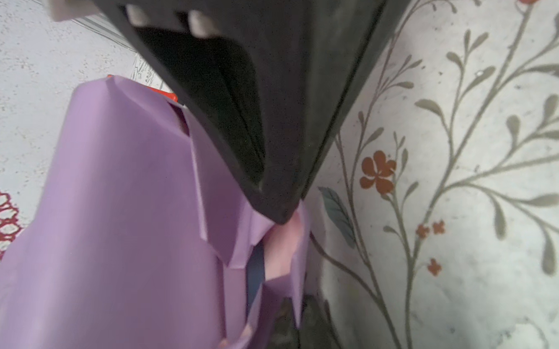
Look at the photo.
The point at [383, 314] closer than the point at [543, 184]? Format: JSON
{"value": false}
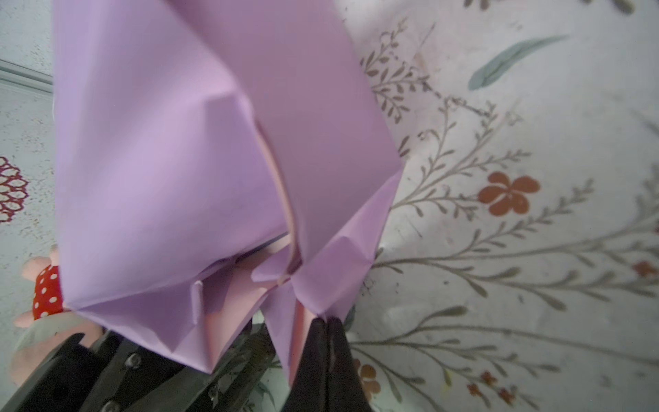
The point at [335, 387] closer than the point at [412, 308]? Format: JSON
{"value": true}
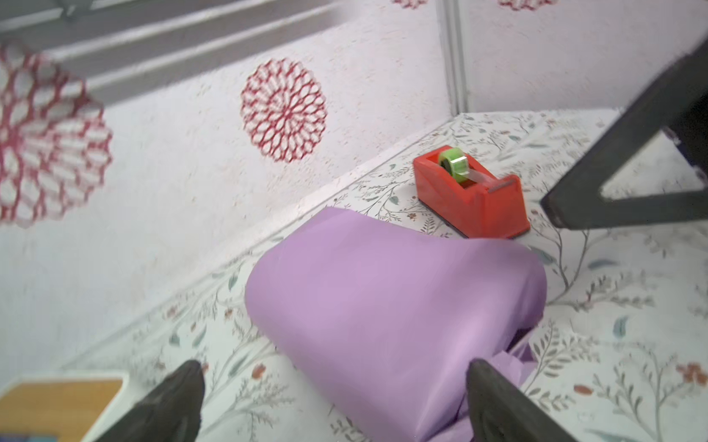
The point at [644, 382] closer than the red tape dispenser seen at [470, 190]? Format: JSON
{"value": true}
